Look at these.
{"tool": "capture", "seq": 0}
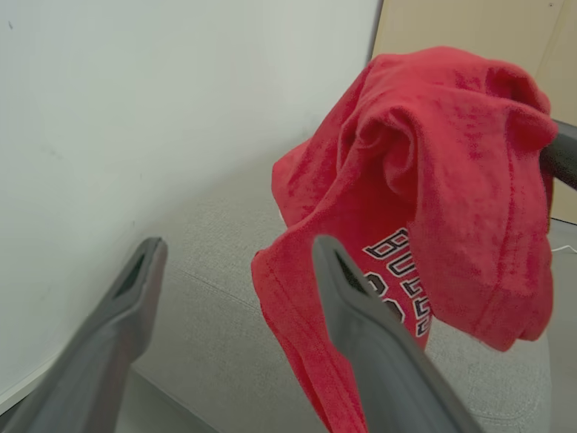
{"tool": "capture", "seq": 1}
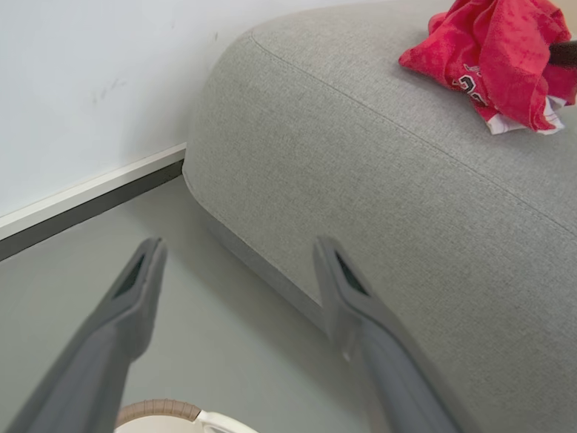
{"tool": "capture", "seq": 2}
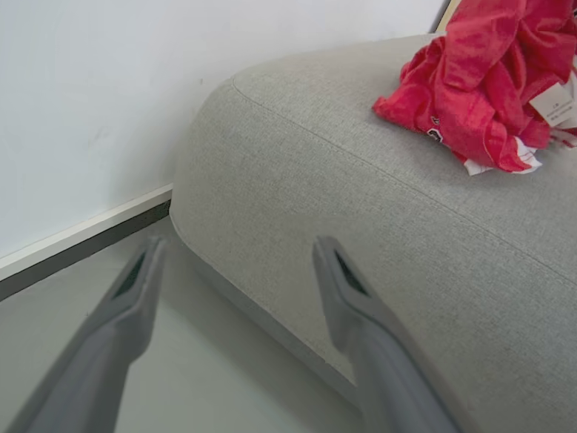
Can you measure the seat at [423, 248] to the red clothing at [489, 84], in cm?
15.3

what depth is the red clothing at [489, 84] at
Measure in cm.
33.8

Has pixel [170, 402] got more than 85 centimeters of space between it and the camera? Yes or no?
No.

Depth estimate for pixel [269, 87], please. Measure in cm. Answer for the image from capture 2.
41.0

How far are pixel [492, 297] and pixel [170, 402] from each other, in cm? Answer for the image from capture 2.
37.5

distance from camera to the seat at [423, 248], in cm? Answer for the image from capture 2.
33.4

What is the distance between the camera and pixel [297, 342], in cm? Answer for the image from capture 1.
53.1

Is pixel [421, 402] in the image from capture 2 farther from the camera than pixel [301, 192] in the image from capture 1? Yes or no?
No.

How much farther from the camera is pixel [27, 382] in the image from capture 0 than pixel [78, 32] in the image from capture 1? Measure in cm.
17.4

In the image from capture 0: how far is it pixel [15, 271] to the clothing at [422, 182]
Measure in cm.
57.2

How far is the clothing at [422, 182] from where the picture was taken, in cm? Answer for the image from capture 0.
16.2

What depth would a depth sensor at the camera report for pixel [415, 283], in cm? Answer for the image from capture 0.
18.2

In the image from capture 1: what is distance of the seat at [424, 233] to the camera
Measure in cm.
34.5

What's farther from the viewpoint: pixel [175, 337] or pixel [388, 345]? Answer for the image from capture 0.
pixel [175, 337]

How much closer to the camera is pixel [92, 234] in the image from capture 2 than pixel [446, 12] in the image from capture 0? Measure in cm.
78.1

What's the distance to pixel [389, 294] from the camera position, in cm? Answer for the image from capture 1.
38.4

